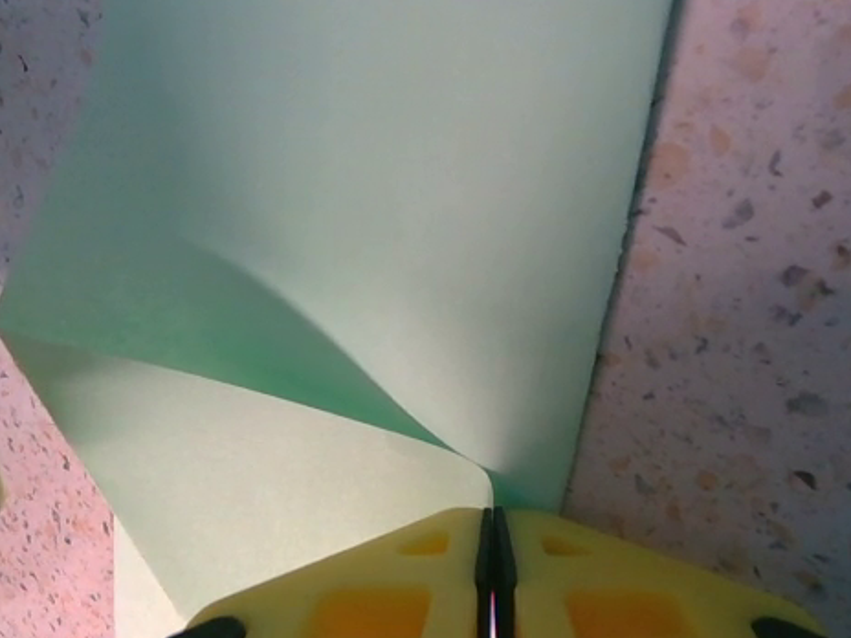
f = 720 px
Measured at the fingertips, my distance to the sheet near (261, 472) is 5 cm.
